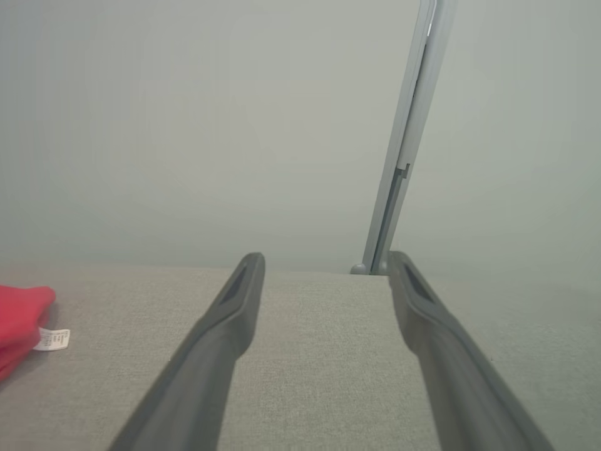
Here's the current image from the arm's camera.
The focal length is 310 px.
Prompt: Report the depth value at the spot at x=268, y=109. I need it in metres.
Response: 0.612 metres

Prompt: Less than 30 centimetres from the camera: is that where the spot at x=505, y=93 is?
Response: No

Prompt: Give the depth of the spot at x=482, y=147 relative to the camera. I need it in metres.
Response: 0.684 metres

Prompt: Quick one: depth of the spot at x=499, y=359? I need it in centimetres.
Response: 29.9 centimetres

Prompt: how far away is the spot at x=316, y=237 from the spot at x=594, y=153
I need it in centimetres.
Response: 74.0 centimetres

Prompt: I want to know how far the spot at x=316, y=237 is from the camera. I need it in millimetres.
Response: 725 millimetres

